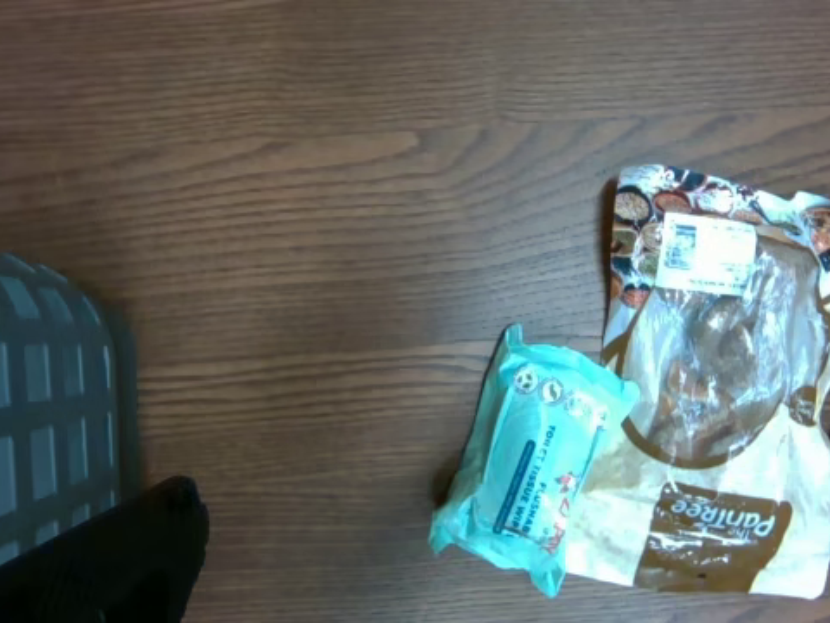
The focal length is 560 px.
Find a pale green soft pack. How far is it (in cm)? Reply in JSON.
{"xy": [557, 404], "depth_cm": 29.2}
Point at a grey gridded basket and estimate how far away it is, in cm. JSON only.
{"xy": [35, 468], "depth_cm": 20.9}
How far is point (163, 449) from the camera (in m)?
0.309
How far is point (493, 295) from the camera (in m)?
0.320
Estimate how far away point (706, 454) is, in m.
0.293
